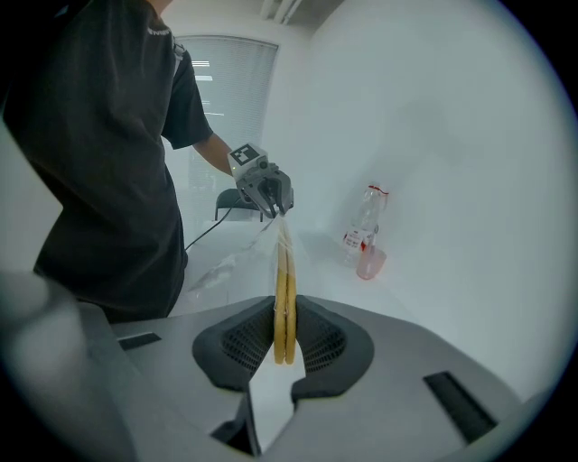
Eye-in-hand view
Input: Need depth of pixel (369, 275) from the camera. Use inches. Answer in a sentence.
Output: The z-distance from the camera to pixel (369, 275) is 15.7 inches.
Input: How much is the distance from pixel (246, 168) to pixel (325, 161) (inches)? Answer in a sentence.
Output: The segment joining pixel (246, 168) and pixel (325, 161) has a length of 21.5 inches.
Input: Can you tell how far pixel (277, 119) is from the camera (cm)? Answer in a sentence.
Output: The estimated depth of pixel (277, 119) from the camera is 109.5 centimeters.
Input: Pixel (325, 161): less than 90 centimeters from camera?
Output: yep
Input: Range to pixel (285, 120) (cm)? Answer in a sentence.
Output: The depth of pixel (285, 120) is 111.5 centimeters.
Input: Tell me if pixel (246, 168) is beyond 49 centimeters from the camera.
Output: nope
